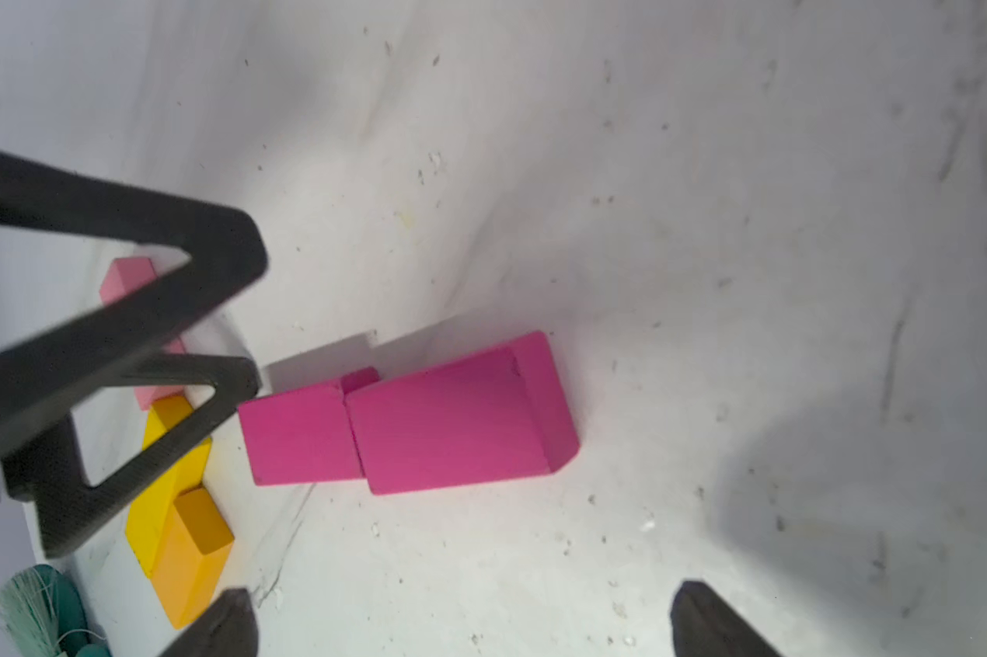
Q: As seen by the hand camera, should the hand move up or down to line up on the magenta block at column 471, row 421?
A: up
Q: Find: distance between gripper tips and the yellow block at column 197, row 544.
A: 18.0 cm
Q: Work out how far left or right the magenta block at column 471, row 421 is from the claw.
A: right: 0.2 cm
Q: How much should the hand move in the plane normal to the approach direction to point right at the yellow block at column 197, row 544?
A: left: 11.5 cm / down: 9.7 cm
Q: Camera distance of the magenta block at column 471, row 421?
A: 12.5 cm
